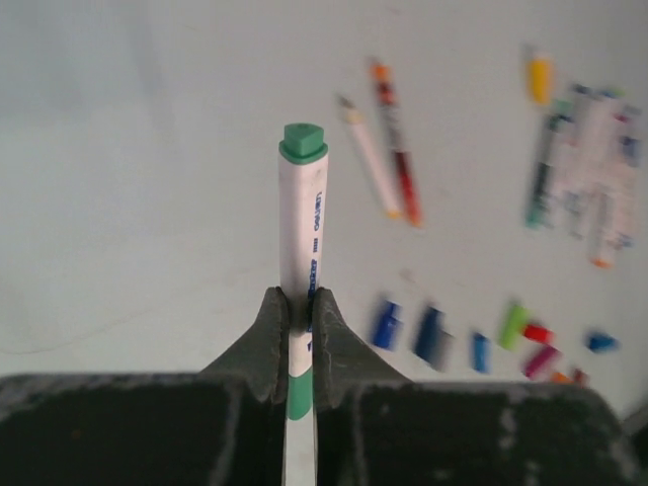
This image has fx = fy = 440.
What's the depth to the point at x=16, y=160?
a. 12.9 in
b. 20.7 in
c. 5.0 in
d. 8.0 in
d
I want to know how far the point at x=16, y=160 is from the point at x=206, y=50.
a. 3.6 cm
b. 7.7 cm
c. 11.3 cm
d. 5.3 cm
c
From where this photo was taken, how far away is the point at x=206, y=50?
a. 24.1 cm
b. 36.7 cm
a
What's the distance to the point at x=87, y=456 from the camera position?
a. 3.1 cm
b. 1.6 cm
a
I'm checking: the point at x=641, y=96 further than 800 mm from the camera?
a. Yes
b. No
b
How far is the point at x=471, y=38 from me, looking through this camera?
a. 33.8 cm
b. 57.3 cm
a
